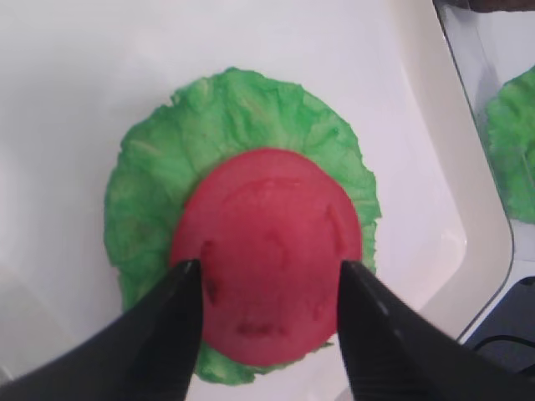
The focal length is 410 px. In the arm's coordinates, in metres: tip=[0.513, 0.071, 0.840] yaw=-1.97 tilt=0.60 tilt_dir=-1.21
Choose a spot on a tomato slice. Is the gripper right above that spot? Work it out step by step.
Tomato slice: at (267, 241)
Where the gripper would land: (256, 270)
Gap right in the picture ~ 0.004 m
Gap up in the picture ~ 0.009 m
Picture right, in the arm's axes = (cos(yaw), sin(yaw)) = (cos(-1.97), sin(-1.97)) = (-0.389, -0.921)
Picture up, in the arm's axes = (-sin(yaw), cos(yaw)) = (0.921, -0.389)
Move = gap right * picture right + gap up * picture up = 0.004 * (-0.389, -0.921) + 0.009 * (0.921, -0.389) = (0.007, -0.007) m
New position = tip + move = (0.513, 0.071) + (0.007, -0.007) = (0.520, 0.064) m
Length of the move = sqrt(0.007**2 + (-0.007)**2) = 0.010 m
Lined up (within 0.02 m)? 0.010 < 0.02, so yes
